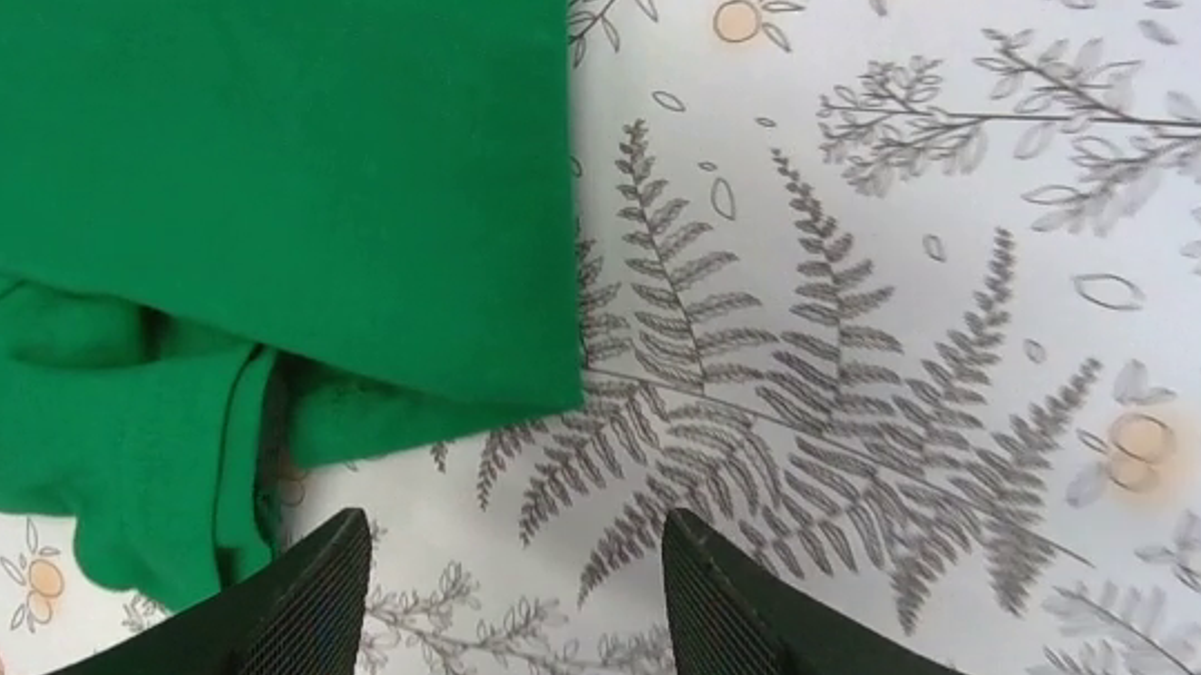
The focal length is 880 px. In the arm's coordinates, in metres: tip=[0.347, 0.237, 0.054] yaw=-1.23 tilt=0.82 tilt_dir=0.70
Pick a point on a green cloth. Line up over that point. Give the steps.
Green cloth: pixel (250, 105)
Where the gripper would land: (588, 480)
Offset right in the picture ~ -0.061 m
Offset up in the picture ~ 0.077 m
Picture right, in the arm's axes = (cos(yaw), sin(yaw)) = (cos(-1.23), sin(-1.23)) = (0.334, -0.942)
Picture up, in the arm's axes = (-sin(yaw), cos(yaw)) = (0.942, 0.334)
Move = offset right * picture right + offset up * picture up = -0.061 * (0.334, -0.942) + 0.077 * (0.942, 0.334) = (0.052, 0.083) m
New position = tip + move = (0.347, 0.237) + (0.052, 0.083) = (0.399, 0.320) m
Length of the move = sqrt(0.052**2 + 0.083**2) = 0.098 m
Lined up before moving (within 0.02 m)? 0.098 >= 0.02, so no
